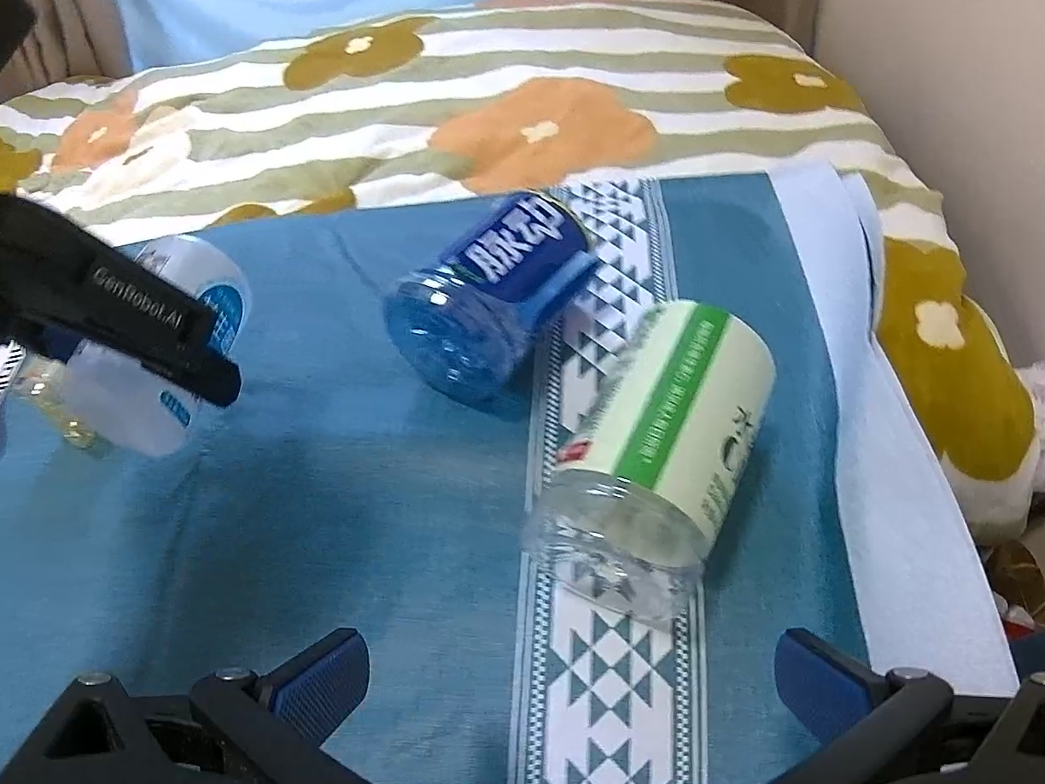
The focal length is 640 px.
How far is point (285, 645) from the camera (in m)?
0.239
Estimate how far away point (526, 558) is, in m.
0.255
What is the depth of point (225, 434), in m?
0.293
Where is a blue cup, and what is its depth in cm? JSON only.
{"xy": [490, 301], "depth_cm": 24.9}
